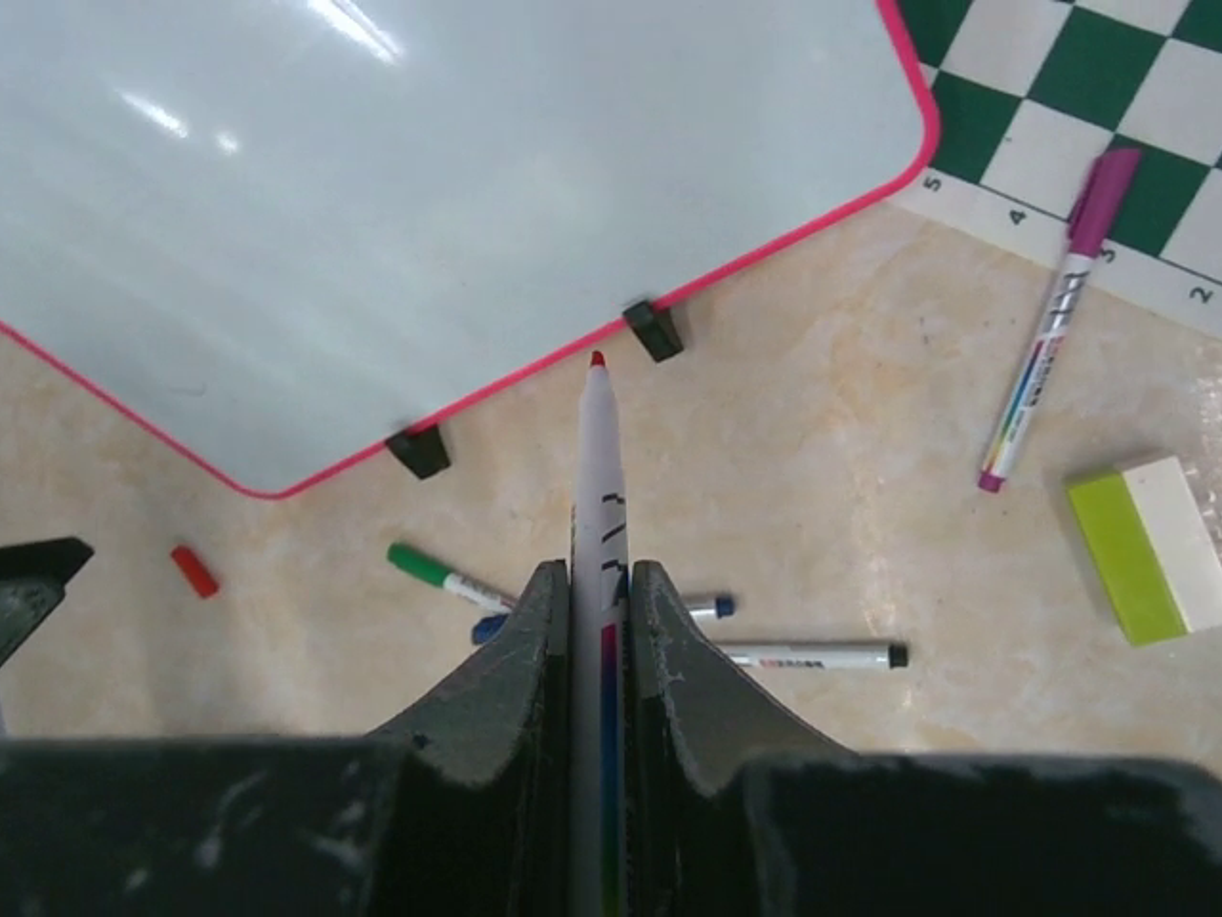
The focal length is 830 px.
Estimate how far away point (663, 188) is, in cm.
33.6
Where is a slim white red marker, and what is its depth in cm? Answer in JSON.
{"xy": [598, 558], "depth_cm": 13.6}
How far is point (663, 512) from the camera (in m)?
0.414
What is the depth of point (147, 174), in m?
0.339
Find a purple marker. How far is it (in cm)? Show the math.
Position in the image: (1098, 201)
Endpoints: (980, 488), (1121, 150)
Size in the image = √((1121 − 980)² + (488 − 150)²) = 366 px
Real size ≈ 14.1 cm
Distance = focal length × real size / size in the image = 830 × 14.1 / 366 = 32.0 cm
